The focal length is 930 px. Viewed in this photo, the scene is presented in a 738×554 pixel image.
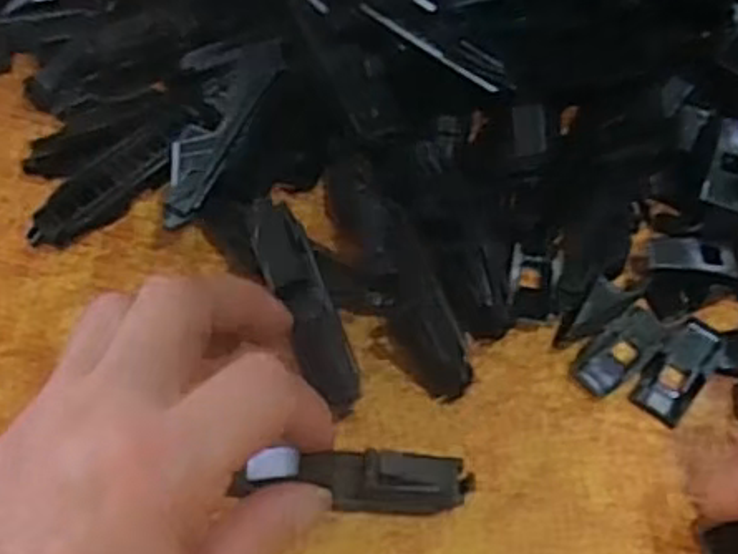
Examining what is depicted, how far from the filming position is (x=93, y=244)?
1.164ft

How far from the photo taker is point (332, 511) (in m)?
0.300

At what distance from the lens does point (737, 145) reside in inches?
14.17

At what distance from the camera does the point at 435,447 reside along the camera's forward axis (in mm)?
318

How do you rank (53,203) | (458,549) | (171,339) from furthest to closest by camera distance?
(53,203) → (458,549) → (171,339)

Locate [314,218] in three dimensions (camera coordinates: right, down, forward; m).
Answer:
(-0.022, -0.023, 0.368)

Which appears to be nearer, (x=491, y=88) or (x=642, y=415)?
(x=642, y=415)

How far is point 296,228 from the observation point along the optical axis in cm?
32.9

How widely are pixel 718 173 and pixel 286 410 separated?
0.200m

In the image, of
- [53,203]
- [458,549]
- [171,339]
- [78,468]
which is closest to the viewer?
[78,468]

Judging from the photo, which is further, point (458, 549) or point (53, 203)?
point (53, 203)

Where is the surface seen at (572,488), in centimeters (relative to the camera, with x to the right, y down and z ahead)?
(6.8, 7.1, 31.2)

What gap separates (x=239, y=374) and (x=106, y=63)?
18.2 cm

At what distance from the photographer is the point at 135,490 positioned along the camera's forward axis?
0.227m

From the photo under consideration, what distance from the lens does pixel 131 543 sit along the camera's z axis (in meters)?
0.224

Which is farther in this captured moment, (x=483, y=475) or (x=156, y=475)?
(x=483, y=475)

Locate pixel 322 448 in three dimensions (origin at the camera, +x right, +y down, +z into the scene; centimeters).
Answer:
(-1.5, 5.4, 29.1)

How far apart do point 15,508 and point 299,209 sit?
0.565ft

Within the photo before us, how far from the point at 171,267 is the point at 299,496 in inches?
4.35

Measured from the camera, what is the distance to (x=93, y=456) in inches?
9.00

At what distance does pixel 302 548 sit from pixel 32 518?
95mm

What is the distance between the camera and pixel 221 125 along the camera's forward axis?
348 mm
